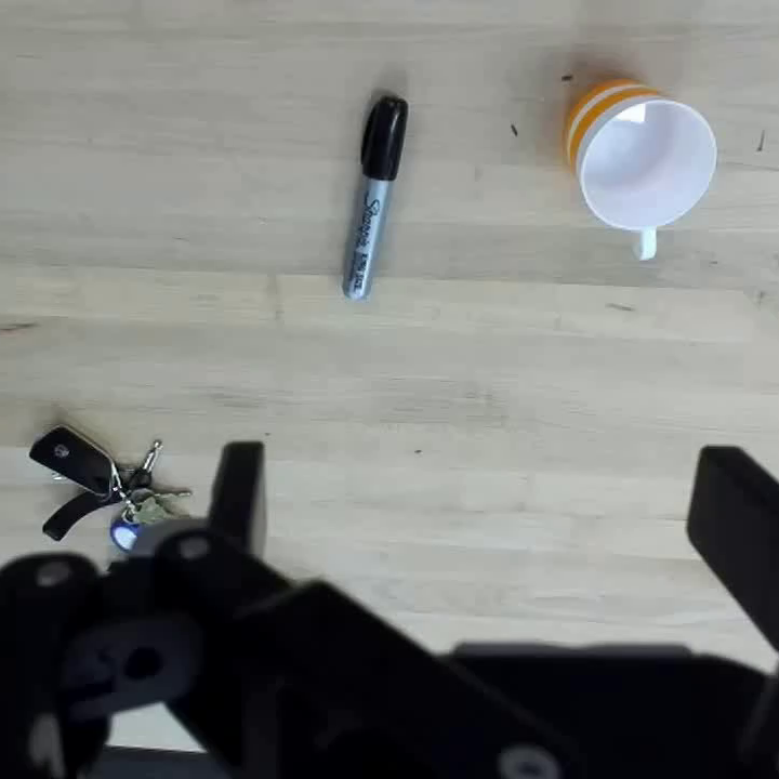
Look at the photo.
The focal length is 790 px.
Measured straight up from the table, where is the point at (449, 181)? 0.000 meters.
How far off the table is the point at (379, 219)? 0.017 meters.
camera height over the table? 0.538 meters.
